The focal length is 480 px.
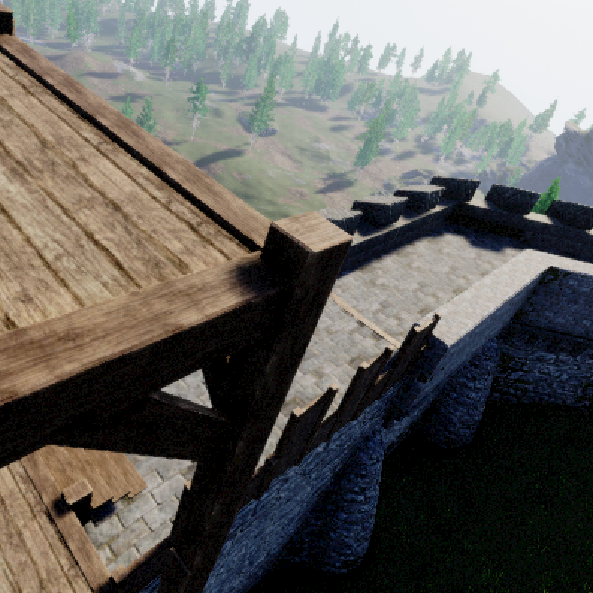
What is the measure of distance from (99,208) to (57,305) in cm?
75

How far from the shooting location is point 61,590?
19.6 feet

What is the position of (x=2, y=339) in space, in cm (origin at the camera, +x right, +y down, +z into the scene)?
(-93, 13, 144)

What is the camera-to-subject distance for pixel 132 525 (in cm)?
750

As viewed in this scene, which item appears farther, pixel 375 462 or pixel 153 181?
pixel 375 462

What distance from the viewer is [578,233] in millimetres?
21773

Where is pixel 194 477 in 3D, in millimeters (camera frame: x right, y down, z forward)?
(-703, 1209, 3283)

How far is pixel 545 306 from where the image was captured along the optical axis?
746 inches

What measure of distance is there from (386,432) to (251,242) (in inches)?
600

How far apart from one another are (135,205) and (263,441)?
5.49ft

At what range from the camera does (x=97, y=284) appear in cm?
184

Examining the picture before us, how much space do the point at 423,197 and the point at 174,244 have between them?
16756 millimetres

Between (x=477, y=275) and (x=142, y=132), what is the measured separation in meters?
16.6

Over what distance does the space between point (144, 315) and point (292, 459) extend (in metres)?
7.95

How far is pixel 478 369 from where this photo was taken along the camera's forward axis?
65.5 feet

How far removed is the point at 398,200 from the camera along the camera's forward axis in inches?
631

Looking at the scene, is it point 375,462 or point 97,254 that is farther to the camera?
point 375,462

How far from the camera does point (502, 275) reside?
16026mm

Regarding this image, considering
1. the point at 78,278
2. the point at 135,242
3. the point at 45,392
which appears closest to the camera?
the point at 45,392

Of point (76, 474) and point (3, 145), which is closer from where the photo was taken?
point (3, 145)

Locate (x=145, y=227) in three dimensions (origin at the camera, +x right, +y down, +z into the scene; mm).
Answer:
(-746, -343, 2263)

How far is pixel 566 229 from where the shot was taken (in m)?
21.6

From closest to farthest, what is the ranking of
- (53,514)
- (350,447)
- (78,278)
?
(78,278) < (53,514) < (350,447)
